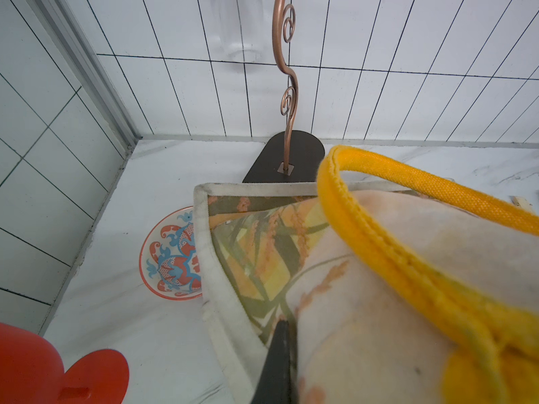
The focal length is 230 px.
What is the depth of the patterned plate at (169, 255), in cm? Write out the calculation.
Actual size ≈ 10.1 cm
Opposite edges: (163, 218), (173, 300)
Size in pixels = √((173 - 163)² + (300 - 218)²) = 83 px
Distance = focal length · actual size / size in pixels = 230 · 10.1 / 83 = 28.0 cm
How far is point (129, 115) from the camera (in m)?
0.443
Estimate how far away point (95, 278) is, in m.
0.304
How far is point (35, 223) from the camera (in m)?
0.301
